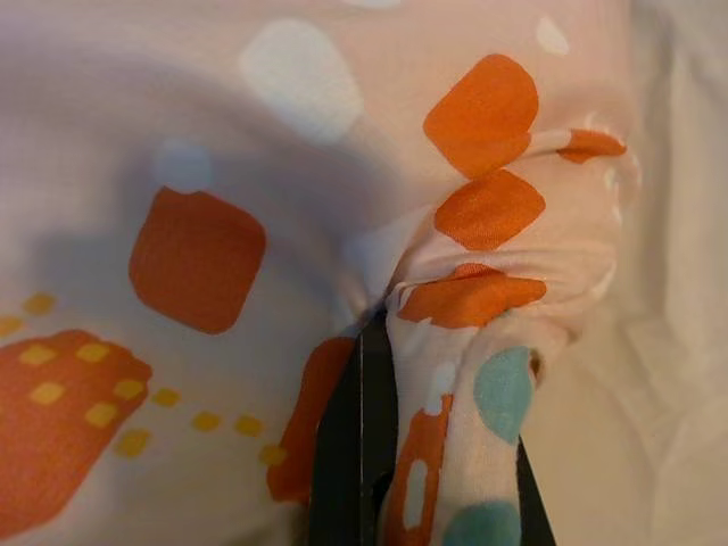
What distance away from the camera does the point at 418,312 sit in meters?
0.079

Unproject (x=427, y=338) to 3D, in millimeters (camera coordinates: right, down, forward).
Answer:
(10, 11, 72)

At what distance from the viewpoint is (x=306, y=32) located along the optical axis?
6.9 centimetres

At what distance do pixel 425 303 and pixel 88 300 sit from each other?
0.059 metres

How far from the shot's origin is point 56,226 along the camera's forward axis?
7.8 cm

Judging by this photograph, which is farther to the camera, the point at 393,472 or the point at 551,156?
the point at 551,156

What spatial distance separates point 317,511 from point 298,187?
2.04 inches

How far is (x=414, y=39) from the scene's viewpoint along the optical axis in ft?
0.248

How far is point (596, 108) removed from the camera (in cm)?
10.2

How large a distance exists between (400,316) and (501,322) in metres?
0.019

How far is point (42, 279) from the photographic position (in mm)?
78

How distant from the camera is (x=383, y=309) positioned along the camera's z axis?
9.4cm

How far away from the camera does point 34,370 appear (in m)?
0.073

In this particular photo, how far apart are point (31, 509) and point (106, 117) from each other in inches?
2.36

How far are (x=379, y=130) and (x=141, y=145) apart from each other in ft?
0.128

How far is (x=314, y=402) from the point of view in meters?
0.091

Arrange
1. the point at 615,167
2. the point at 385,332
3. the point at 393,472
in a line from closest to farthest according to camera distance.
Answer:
1. the point at 393,472
2. the point at 385,332
3. the point at 615,167

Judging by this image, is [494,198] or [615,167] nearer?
[494,198]

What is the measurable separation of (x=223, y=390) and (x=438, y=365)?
0.042 m

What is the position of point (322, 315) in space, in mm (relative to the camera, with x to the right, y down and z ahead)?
(-9, 10, 96)

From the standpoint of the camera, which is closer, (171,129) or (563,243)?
(171,129)

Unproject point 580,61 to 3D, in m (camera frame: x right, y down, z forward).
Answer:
(0.044, -0.042, 0.094)

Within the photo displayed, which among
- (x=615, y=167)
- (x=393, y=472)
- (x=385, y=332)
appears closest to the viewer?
(x=393, y=472)
